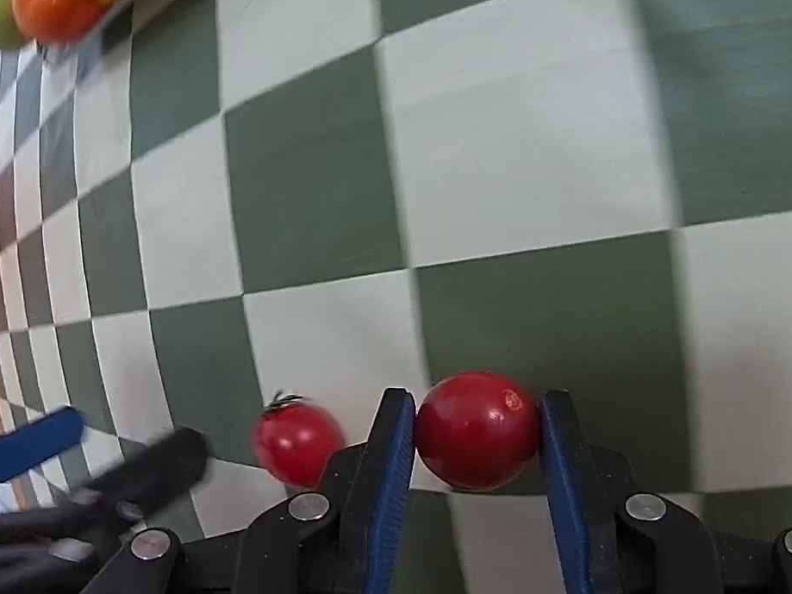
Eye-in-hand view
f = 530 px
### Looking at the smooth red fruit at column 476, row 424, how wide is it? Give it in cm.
2.9 cm.

